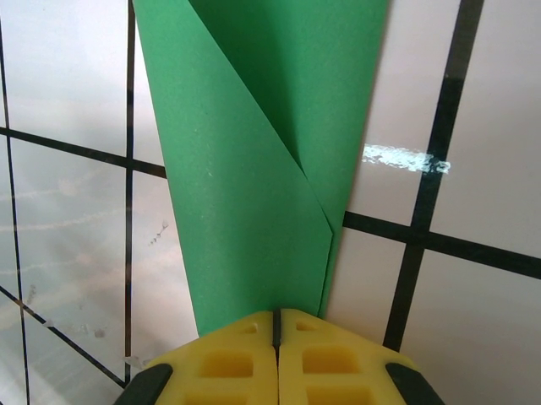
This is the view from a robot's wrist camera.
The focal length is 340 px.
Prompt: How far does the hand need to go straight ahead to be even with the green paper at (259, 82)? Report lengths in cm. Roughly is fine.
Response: 2 cm

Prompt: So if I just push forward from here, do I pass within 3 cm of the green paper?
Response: no

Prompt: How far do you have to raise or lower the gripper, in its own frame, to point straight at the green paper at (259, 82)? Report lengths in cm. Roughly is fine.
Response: up by 6 cm

